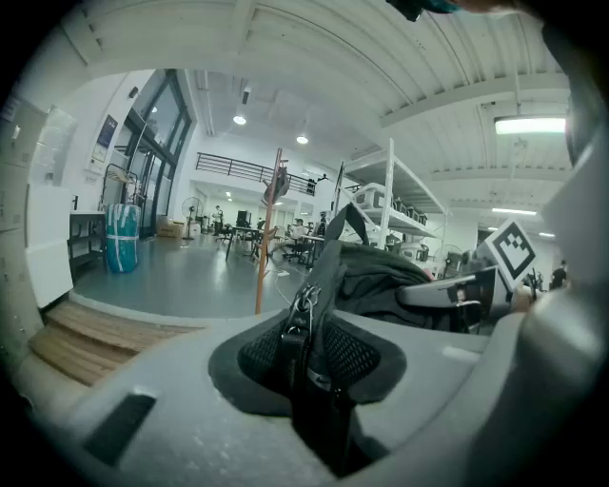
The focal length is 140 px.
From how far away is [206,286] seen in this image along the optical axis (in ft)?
5.66

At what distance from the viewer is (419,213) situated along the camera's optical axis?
1.44 m

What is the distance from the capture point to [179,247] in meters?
3.08

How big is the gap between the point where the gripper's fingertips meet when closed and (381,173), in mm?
1514

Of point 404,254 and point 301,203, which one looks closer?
point 404,254

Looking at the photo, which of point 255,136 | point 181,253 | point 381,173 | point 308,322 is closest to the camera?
point 308,322

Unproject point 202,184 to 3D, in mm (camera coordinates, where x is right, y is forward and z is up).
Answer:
(-4349, 5123, 2395)

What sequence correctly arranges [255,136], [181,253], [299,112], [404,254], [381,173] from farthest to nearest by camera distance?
[255,136], [299,112], [181,253], [404,254], [381,173]

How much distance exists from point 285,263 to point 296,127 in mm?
5599

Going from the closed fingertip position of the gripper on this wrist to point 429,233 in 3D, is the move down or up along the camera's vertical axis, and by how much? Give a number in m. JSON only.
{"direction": "up", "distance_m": 0.133}

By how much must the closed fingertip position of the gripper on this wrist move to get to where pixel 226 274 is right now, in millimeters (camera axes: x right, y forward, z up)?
(-1344, 2154, -539)

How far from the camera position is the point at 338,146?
605.3 centimetres

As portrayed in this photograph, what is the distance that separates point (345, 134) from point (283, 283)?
6.30 metres

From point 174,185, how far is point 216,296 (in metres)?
4.87

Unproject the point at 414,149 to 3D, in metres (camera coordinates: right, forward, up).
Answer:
(1.755, 1.729, 1.447)

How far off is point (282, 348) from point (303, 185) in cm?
760.3

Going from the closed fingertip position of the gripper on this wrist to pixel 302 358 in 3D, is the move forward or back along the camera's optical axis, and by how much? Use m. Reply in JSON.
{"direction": "back", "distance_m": 0.029}

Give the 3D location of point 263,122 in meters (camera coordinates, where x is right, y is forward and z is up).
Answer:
(-1.689, 4.768, 4.835)

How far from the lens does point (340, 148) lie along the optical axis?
6162 millimetres

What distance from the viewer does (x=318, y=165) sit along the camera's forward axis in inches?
288.68

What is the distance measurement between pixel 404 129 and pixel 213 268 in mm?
3837

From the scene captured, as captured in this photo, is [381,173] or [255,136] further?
[255,136]

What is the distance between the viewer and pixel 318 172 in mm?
7336

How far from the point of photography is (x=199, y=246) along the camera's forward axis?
3.58 metres

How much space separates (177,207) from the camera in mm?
4089

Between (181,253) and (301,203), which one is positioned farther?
(301,203)

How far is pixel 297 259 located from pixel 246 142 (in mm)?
5712
